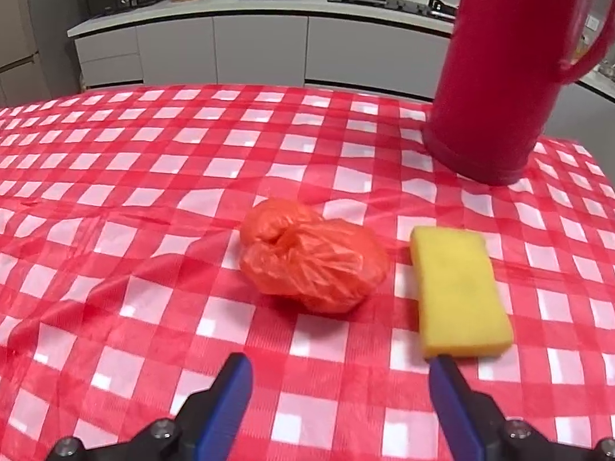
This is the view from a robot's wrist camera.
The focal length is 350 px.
Is it false that the sponge sits left of the photo's centre?
a) no b) yes
b)
To move the sponge farther from the frame's centre, would a left or right pan of the camera help?
a) left b) right
a)
Would a gripper nudging the red-and-white checked cloth at pixel (75, 292) straight to the image's closest side edge push it right or left?
a) left b) right
a)
